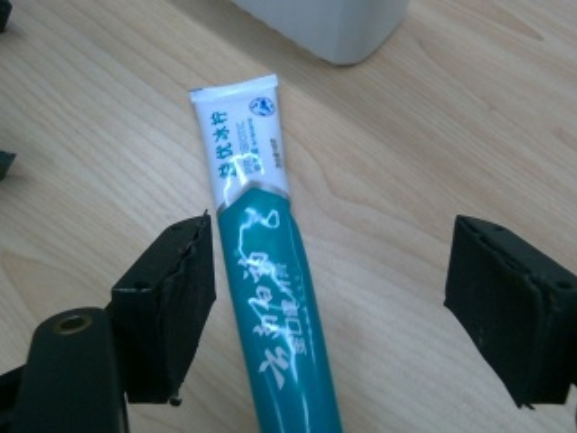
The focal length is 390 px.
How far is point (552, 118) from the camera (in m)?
0.21
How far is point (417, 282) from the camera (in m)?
0.18
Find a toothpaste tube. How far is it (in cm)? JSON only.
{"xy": [237, 109], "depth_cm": 19.1}
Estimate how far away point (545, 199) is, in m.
0.20
